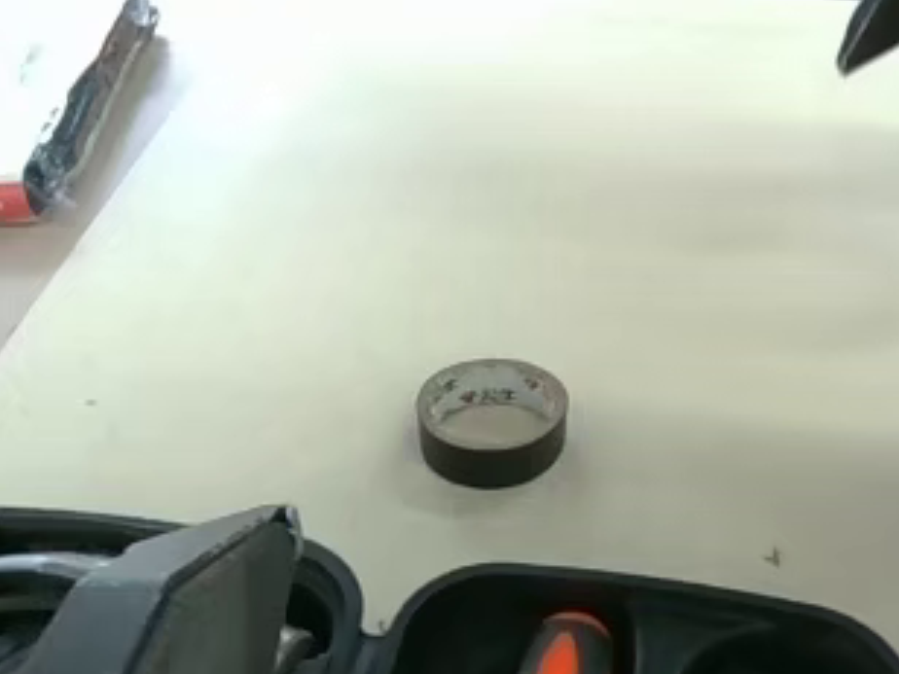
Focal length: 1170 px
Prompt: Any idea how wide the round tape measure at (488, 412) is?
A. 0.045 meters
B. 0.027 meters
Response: A

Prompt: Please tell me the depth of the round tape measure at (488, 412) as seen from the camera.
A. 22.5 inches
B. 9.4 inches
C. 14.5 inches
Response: C

